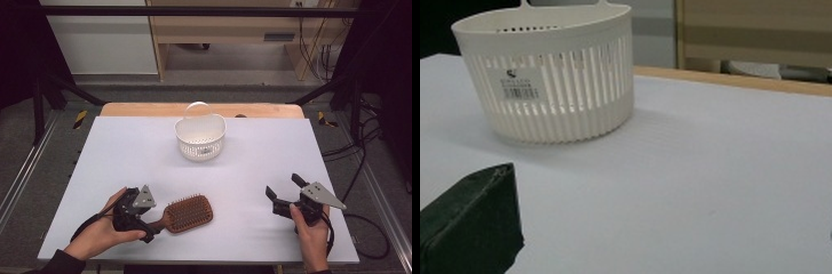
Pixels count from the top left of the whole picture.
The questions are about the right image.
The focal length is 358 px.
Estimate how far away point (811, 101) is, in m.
0.36
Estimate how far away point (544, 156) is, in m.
0.30
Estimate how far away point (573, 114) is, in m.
0.30
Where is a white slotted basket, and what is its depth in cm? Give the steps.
Position in the image: (552, 82)
Edges: (461, 51), (632, 51)
Span in the image = 632 − 461 = 171 px
Real span ≈ 14.4 cm
Depth = focal length × real span ÷ span in the image = 358 × 14.4 ÷ 171 = 30.1 cm
